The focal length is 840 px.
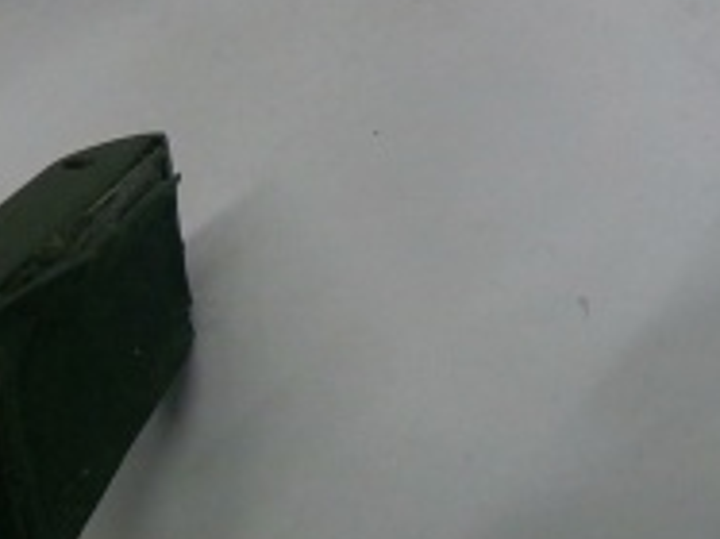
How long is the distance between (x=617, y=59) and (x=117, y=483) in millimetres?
83

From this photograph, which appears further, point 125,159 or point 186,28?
point 186,28

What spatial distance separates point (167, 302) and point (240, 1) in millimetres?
52

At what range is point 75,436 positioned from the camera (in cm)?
7.5

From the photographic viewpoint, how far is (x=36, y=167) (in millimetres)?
114

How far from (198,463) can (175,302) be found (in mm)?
19

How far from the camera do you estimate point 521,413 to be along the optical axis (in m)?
0.097

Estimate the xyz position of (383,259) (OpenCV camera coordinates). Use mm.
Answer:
(3, -1, 106)

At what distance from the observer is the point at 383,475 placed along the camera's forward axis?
0.097 metres

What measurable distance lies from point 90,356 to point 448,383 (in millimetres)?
41

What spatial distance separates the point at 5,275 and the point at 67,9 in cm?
6.9

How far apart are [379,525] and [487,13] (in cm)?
7.0

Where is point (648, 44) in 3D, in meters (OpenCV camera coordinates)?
(0.041, -0.032, 0.112)

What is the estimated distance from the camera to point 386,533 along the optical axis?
0.095m

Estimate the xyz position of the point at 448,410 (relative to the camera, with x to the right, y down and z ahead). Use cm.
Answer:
(1.1, 1.6, 9.9)

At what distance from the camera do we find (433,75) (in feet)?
0.374

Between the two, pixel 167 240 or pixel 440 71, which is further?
pixel 440 71

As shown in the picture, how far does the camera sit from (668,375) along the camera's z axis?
0.097 m

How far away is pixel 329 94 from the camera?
11.5cm

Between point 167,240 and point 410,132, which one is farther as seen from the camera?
point 410,132

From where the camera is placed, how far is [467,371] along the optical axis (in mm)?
100
